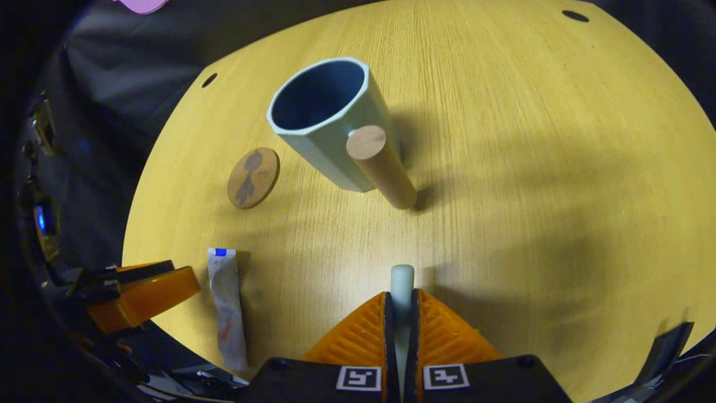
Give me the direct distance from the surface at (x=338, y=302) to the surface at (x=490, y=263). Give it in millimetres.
125 mm
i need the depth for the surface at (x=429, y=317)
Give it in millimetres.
111 mm
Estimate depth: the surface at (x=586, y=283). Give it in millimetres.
125 mm
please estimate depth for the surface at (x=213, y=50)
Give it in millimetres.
552 mm
